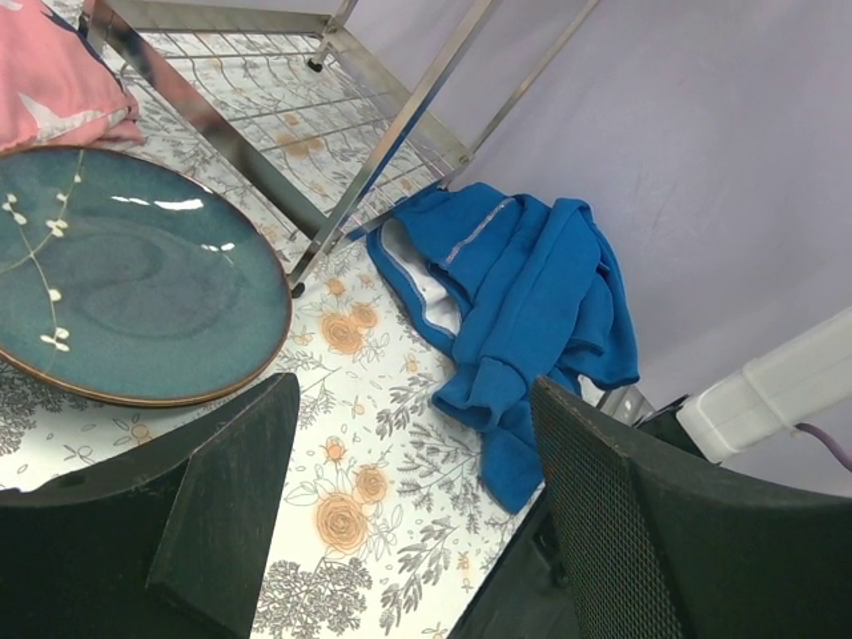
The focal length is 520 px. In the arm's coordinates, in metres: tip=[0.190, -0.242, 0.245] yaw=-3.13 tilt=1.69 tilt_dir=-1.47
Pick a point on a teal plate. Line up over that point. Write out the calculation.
Teal plate: pixel (147, 296)
Spot straight below the gripper: (157, 614)
Gap right in the image ≈ -0.083 m
Gap up in the image ≈ 0.177 m
Image right, in the arm's axes = (cos(yaw), sin(yaw)) = (cos(-3.13), sin(-3.13)) = (-1.000, -0.012)
Image up, in the arm's axes = (-sin(yaw), cos(yaw)) = (0.012, -1.000)
Move = gap right × image right + gap up × image up = -0.083 × (-1.000, -0.012) + 0.177 × (0.012, -1.000) = (0.085, -0.176) m
Target = tip + move = (0.190, -0.242) + (0.085, -0.176) = (0.275, -0.418) m
Length of the move = √(0.085² + (-0.176)²) = 0.195 m
Lined up already (within 0.02 m)? 0.195 ≥ 0.02, so no
